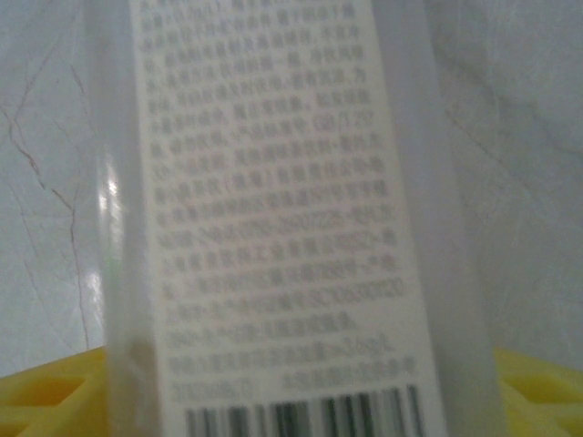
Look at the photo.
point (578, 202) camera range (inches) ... 3.8
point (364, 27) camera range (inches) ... 1.8
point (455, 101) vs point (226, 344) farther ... point (455, 101)
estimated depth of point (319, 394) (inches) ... 1.5
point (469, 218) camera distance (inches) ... 3.8
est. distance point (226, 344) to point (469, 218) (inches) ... 3.2
